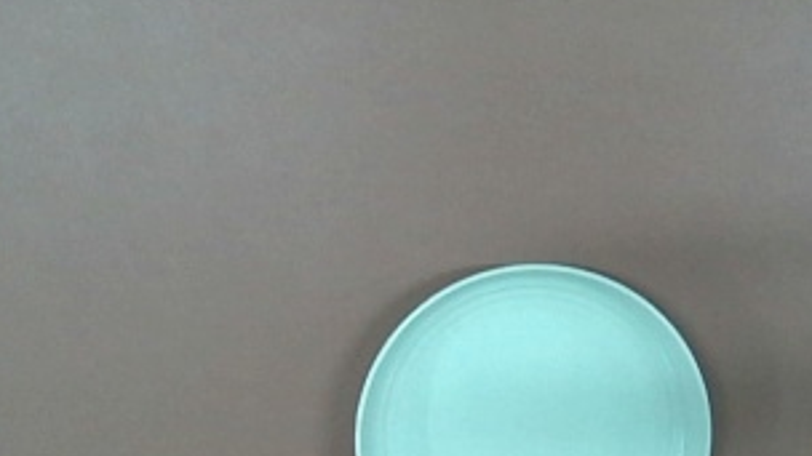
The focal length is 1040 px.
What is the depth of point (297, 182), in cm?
56.7
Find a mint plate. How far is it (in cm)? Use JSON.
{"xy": [532, 438], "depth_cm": 60.1}
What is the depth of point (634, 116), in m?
0.58
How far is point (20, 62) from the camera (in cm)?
54.5
